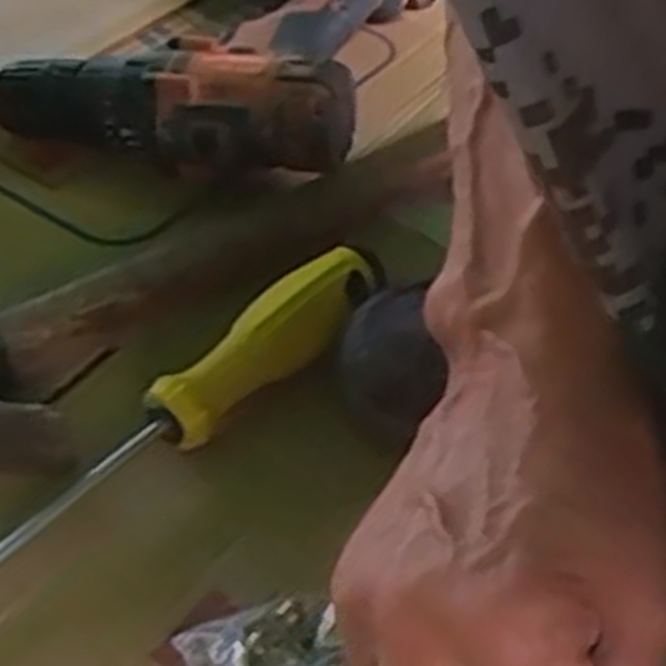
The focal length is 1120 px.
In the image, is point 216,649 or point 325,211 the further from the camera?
point 325,211

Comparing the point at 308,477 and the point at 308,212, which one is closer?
the point at 308,477

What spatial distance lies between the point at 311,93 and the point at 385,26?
175mm

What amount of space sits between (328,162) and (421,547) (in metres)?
0.292

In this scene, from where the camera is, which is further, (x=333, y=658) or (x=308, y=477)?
(x=308, y=477)

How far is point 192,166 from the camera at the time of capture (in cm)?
53.5

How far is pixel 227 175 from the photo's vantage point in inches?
21.11

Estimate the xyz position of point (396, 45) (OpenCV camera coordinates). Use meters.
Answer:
(0.037, -0.170, 0.650)

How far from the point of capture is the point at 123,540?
403 mm

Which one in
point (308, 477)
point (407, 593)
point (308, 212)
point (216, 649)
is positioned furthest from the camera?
point (308, 212)

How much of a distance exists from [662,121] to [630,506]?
0.091m

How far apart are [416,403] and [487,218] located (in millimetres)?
132

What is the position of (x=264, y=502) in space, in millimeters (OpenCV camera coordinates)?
(-23, 59, 413)

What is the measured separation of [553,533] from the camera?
24.7 centimetres

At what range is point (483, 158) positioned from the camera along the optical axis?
0.306 metres

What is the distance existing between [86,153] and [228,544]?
22.6cm

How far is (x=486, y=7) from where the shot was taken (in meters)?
0.227

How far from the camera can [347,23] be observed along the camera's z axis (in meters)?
0.584

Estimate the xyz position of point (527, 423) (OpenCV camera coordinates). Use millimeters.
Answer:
(46, 21, 266)

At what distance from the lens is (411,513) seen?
0.267 m

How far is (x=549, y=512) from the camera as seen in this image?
0.250m

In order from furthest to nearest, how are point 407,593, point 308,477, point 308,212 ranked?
point 308,212 > point 308,477 > point 407,593

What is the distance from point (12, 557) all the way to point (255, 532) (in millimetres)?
78
